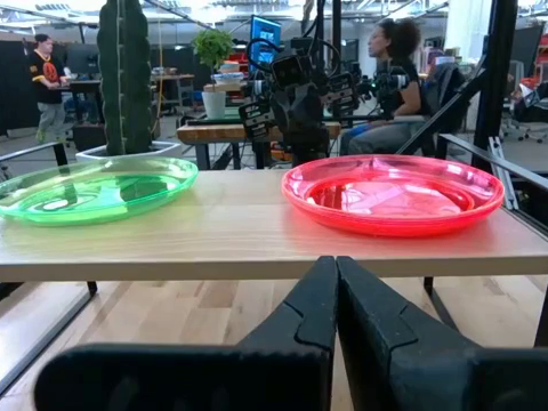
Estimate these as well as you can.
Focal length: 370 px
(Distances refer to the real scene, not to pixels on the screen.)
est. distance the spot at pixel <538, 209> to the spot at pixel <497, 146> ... 168 millimetres
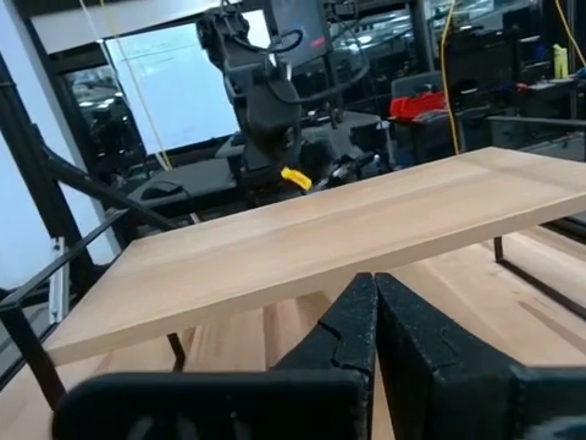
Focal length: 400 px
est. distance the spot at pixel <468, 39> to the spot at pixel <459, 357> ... 2365 millimetres
